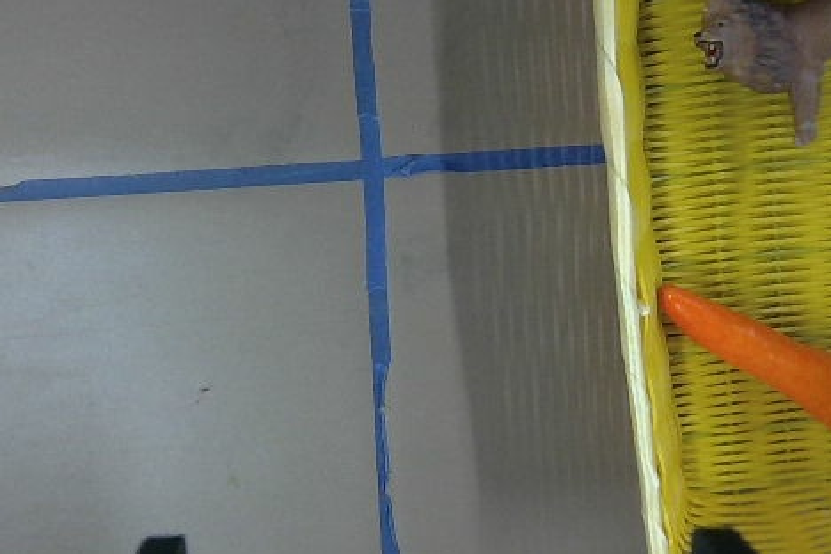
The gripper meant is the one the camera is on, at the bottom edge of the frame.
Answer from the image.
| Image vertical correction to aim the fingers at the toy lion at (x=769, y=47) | Up. |
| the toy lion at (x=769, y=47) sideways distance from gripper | Right 16.1 centimeters. |
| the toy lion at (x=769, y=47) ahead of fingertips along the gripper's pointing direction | 21.9 centimeters. |
